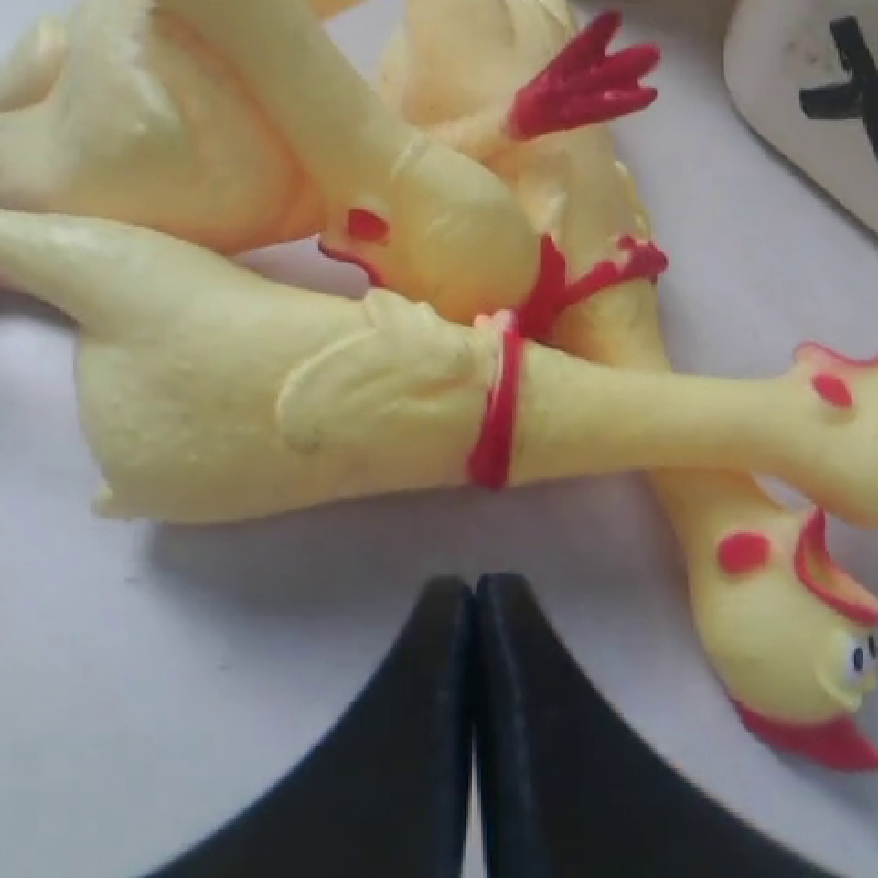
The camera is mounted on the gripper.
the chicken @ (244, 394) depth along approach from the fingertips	4.6 inches
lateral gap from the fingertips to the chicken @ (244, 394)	left: 2.2 inches
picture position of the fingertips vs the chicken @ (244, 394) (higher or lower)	lower
